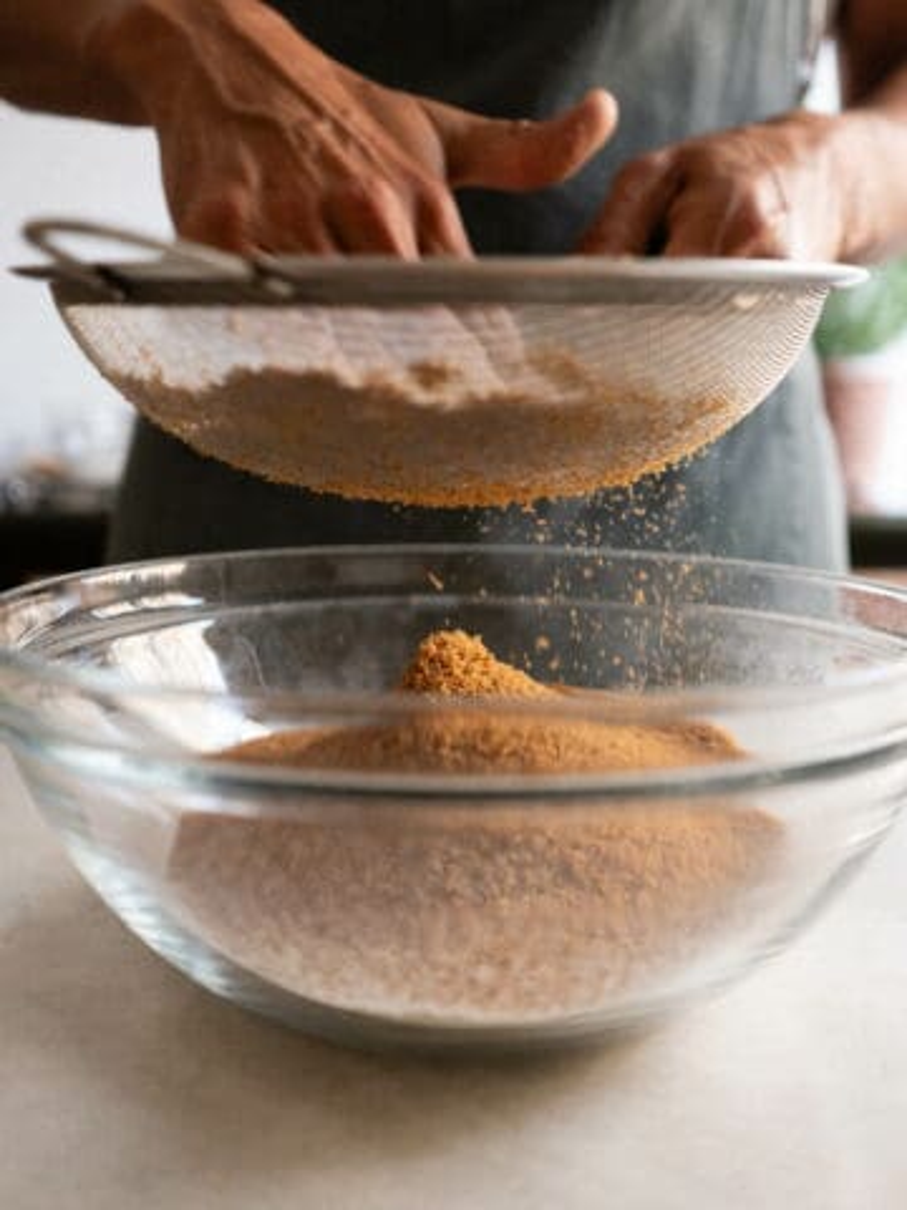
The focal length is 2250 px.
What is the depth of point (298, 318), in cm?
57.9
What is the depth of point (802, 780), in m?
0.478
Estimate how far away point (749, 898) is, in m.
0.490
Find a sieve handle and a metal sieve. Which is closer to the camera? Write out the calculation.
Sieve handle: pixel (127, 238), depth ≈ 49.8 cm
Metal sieve: pixel (437, 364), depth ≈ 59.0 cm
Compare the depths: 49.8 < 59.0
Closer: sieve handle
